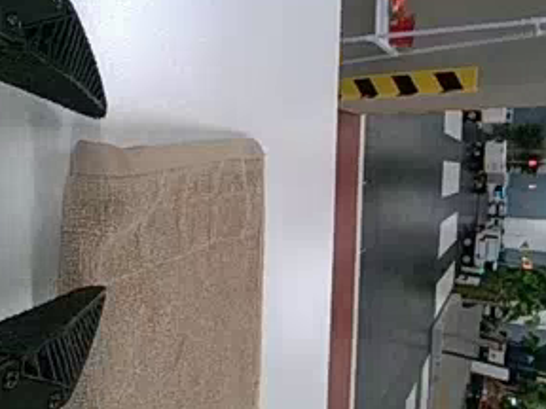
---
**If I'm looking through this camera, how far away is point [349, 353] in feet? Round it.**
11 feet

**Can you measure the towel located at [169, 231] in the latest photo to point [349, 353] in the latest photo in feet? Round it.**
11 feet

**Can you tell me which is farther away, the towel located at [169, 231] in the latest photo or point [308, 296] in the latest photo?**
Point [308, 296] in the latest photo

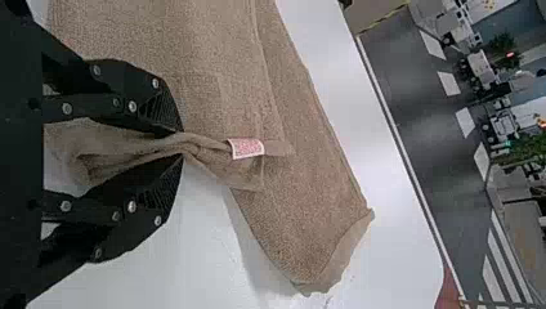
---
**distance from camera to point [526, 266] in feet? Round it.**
18 feet

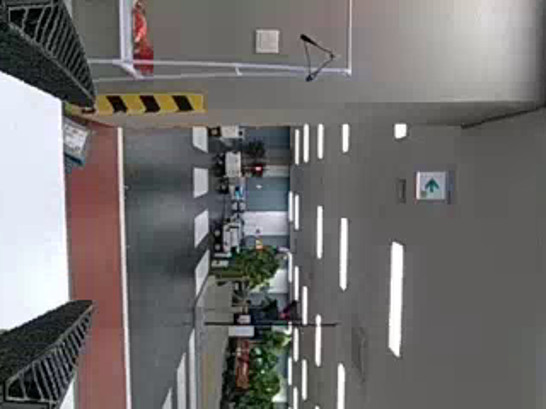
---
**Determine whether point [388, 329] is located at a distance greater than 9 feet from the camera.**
Yes

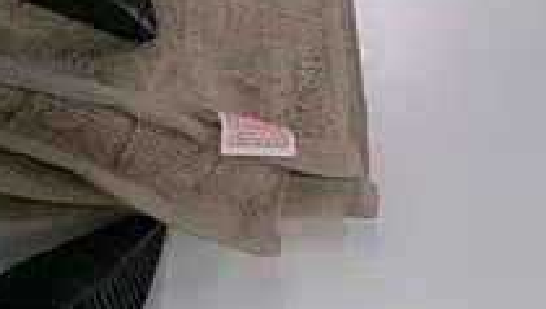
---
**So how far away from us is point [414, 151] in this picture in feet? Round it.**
1 foot

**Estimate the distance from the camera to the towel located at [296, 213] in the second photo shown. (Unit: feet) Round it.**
1 foot

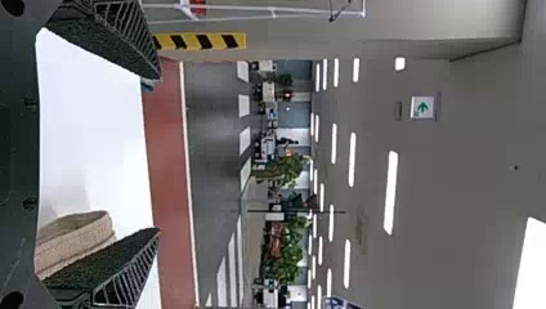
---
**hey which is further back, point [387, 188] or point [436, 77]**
Point [387, 188]

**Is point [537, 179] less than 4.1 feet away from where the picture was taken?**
No

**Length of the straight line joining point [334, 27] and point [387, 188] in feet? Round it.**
10 feet

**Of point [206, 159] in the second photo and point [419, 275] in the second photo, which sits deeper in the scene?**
Point [419, 275] in the second photo

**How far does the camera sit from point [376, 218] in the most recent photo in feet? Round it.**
17 feet

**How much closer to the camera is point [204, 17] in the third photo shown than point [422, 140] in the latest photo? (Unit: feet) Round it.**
4 feet

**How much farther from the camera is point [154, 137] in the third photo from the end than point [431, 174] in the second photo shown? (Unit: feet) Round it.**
2 feet

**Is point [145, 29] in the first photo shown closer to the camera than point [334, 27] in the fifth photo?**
Yes

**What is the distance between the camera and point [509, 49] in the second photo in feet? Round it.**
38 feet

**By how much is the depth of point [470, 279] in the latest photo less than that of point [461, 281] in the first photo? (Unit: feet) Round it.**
21 feet

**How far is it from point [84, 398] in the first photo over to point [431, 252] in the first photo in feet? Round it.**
20 feet

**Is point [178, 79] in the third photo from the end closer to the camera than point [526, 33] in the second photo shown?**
Yes

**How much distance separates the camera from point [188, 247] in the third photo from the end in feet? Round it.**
20 feet

